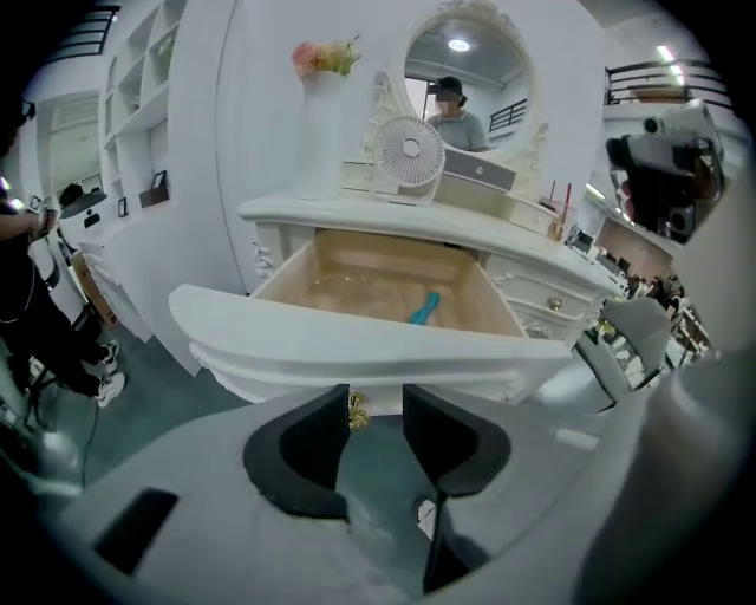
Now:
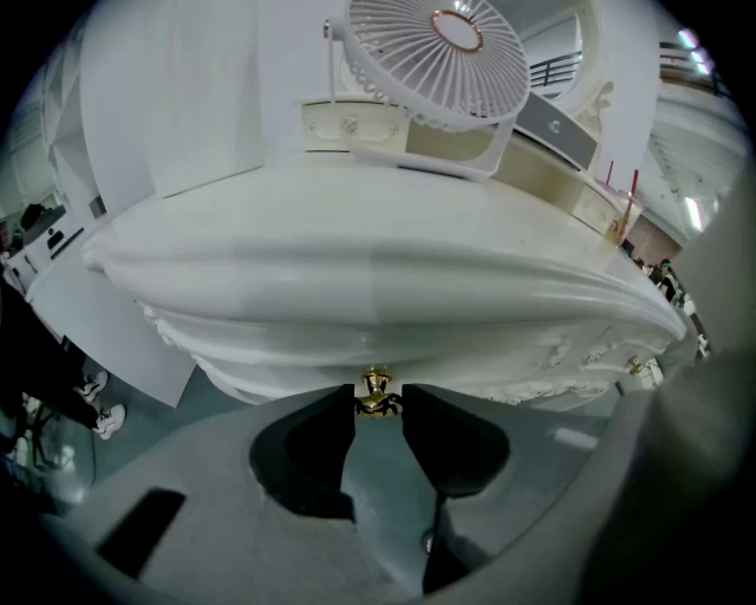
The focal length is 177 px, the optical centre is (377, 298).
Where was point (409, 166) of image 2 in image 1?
[393, 201]
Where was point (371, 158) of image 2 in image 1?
[380, 198]
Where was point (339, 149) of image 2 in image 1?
[363, 189]
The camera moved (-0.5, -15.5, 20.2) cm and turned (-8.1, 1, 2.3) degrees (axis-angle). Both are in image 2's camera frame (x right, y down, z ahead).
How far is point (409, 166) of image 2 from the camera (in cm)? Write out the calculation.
Same point in image 1: (393, 201)
Lens distortion: too large to triangulate
Depth by eye ≈ 10.8 cm
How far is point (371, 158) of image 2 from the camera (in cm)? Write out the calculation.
Same point in image 1: (380, 198)
Lens distortion: too large to triangulate
Depth by eye ≈ 10.5 cm
